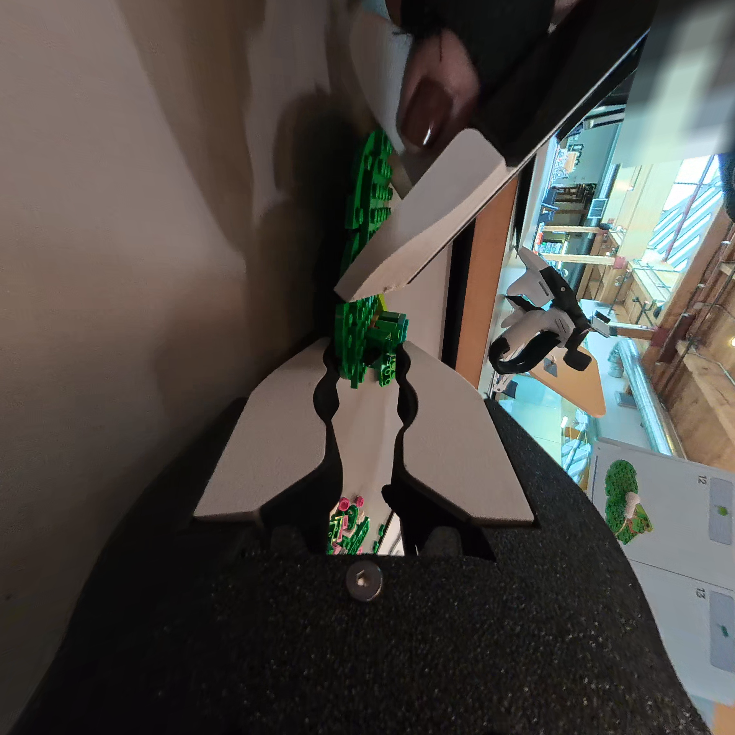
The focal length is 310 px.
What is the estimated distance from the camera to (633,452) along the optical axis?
29.1 centimetres

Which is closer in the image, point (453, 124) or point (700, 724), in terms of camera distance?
point (700, 724)

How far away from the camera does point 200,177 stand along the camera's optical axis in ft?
0.253

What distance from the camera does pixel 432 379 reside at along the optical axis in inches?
3.98

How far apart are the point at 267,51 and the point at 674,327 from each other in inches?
275.75

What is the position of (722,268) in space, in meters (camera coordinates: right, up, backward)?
(4.941, 1.384, -4.295)

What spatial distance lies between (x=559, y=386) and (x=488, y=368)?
38.0 centimetres

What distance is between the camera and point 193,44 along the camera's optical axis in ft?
0.228

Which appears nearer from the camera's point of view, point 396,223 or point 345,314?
point 396,223

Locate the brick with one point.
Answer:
(386, 366)

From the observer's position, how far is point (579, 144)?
4.625 m

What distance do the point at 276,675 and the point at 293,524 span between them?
0.028 m

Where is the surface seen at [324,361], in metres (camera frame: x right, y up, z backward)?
(-0.015, 0.002, -0.110)

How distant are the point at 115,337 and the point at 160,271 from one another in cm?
1.8

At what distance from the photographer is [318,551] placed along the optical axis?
170 mm

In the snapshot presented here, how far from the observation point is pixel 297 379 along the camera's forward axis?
0.100 metres

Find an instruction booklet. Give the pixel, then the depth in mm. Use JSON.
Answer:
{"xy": [676, 537], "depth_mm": 273}

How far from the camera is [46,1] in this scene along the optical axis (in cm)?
5.0

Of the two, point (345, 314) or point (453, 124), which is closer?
point (453, 124)
